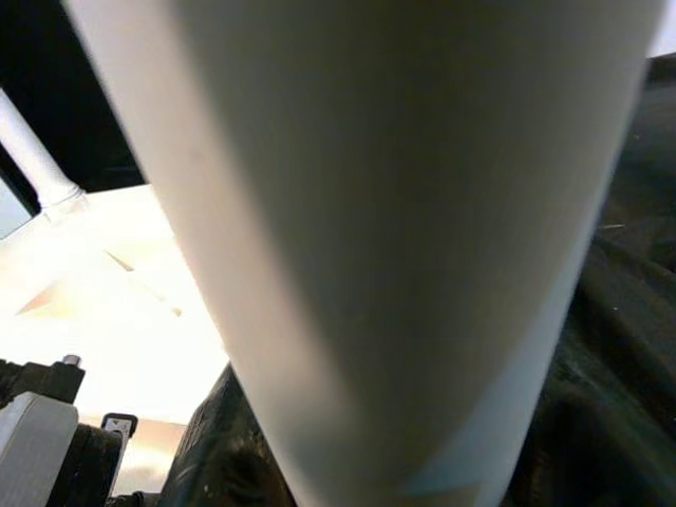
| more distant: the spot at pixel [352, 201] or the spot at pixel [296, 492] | the spot at pixel [296, 492] |
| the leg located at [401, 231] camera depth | 45mm |
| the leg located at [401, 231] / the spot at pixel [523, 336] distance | 24mm |
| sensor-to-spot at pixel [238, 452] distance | 62mm |
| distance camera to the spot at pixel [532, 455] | 62mm |
